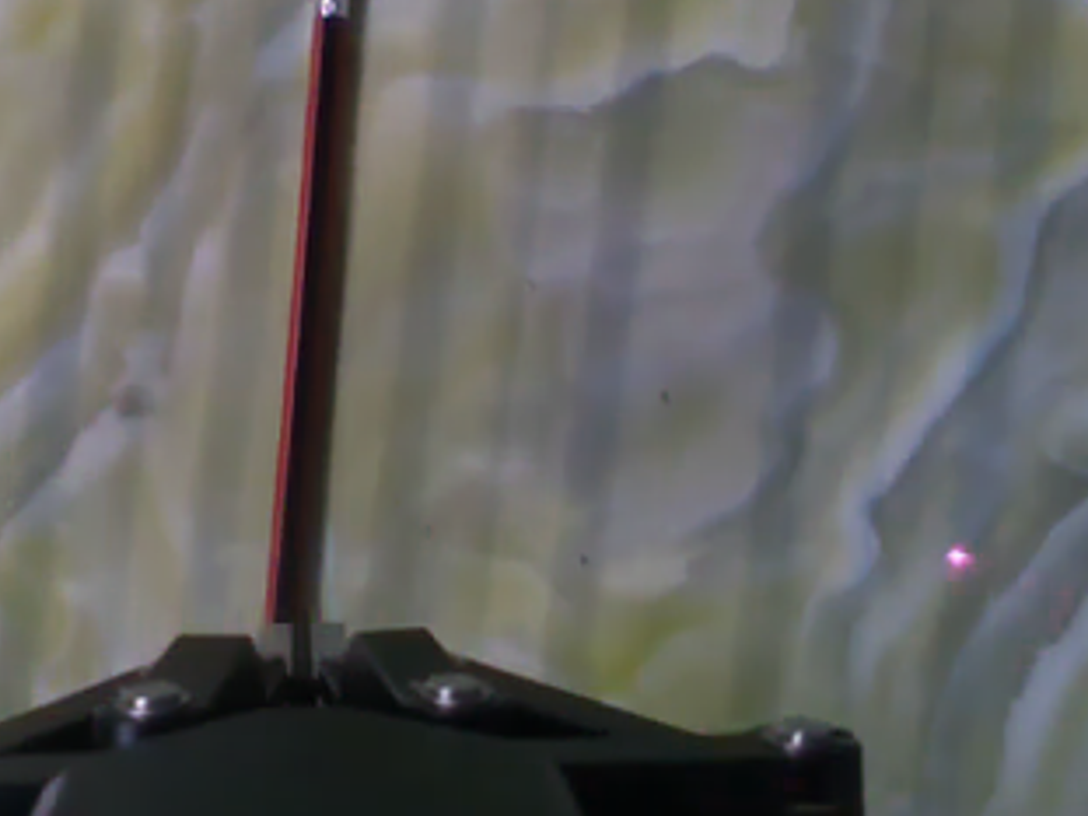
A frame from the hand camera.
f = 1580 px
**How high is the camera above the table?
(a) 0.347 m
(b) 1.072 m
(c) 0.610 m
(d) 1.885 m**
a

